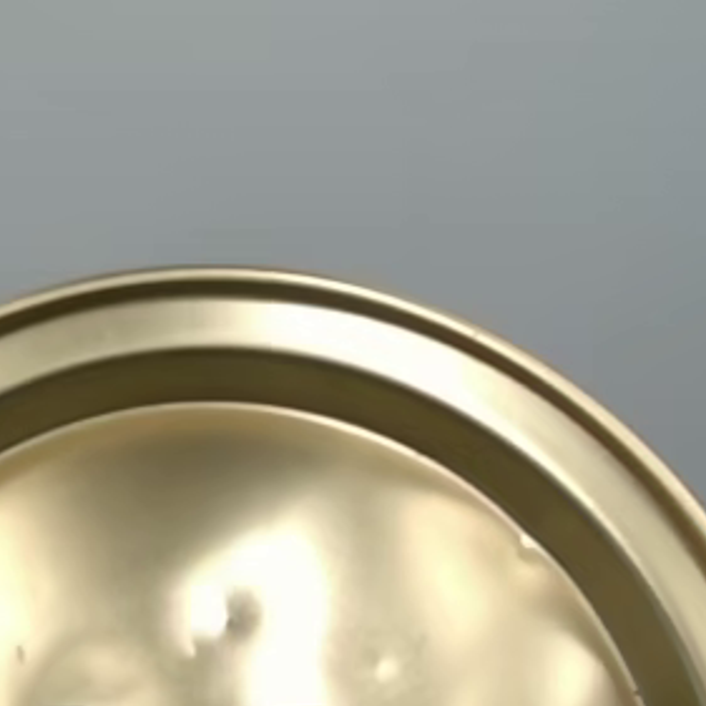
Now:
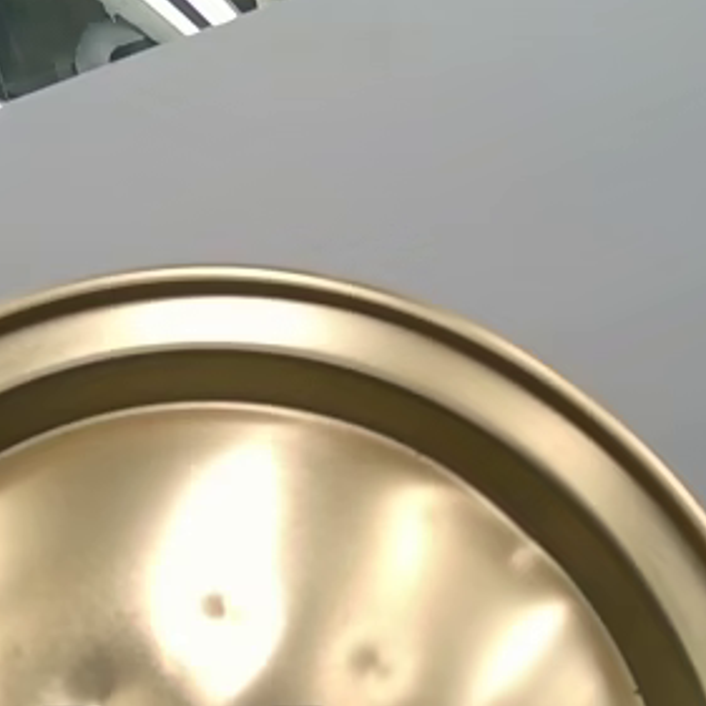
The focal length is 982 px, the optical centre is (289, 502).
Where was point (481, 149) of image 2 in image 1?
out of view
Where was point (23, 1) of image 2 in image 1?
out of view
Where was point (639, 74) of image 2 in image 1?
out of view
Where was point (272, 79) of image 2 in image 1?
out of view
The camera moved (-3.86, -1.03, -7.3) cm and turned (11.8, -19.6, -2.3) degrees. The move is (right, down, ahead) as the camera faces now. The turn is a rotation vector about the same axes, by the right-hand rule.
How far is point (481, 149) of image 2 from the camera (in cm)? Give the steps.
In image 1: out of view, so can't triangulate
Estimated depth ≈ 46.3 cm
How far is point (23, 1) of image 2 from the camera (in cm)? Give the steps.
In image 1: out of view, so can't triangulate
Estimated depth ≈ 388.3 cm
